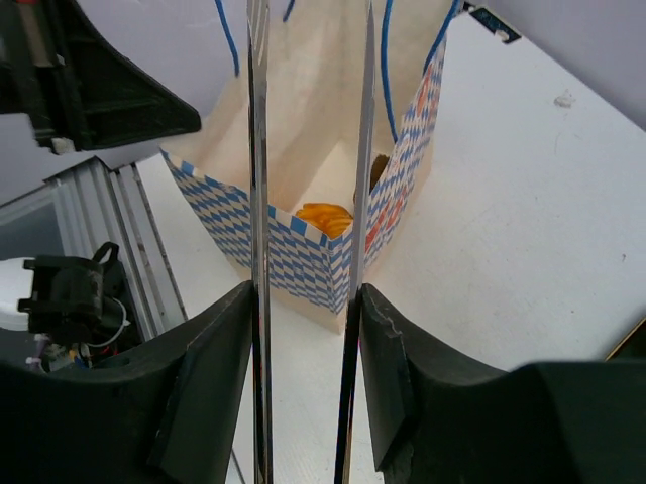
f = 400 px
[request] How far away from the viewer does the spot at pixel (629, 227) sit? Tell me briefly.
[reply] It's about 19.9 in away.
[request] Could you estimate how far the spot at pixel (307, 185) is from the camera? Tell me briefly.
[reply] Estimated at 22.8 in.
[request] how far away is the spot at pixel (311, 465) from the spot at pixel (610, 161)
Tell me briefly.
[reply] That's roughly 22.3 in.
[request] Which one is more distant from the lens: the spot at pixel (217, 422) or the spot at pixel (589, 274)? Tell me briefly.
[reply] The more distant is the spot at pixel (589, 274).
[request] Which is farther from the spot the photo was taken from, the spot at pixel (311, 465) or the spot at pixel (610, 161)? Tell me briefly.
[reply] That's the spot at pixel (610, 161).
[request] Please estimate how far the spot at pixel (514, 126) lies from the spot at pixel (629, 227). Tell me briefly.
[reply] Roughly 8.4 in in a straight line.
